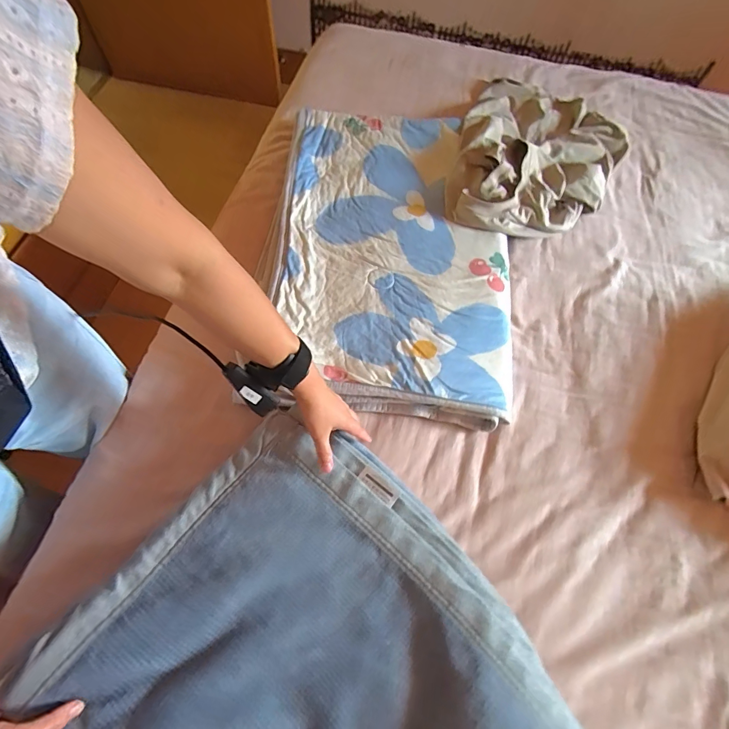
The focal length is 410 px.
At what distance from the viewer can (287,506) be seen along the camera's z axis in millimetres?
526

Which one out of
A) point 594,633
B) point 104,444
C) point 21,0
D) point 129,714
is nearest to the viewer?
point 21,0

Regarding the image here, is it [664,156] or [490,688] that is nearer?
[490,688]

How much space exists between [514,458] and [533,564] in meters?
0.153

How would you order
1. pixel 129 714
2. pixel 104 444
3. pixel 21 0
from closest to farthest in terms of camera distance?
pixel 21 0 < pixel 129 714 < pixel 104 444

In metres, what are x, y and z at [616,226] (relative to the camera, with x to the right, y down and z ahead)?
(0.539, -0.296, 0.869)

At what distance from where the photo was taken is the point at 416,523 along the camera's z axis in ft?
1.775

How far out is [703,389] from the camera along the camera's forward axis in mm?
714

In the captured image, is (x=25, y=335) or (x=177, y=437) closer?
(x=25, y=335)

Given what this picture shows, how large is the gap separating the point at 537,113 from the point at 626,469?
0.823 metres

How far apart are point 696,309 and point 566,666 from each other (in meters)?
0.669

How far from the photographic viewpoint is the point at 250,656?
456 mm

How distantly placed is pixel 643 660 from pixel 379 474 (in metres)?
0.420

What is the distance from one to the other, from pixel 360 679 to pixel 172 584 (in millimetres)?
243

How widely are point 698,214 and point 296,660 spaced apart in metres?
1.142

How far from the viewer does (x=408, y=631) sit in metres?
0.478

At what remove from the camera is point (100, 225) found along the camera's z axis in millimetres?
263

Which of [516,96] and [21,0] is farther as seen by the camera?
[516,96]

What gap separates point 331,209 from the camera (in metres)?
0.789

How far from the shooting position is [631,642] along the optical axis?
54.2 cm

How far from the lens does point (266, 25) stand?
1527 millimetres

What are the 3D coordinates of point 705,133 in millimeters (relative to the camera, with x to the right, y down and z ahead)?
(843, -572, 1006)

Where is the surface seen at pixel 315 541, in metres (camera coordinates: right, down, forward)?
(-0.062, 0.223, 0.514)
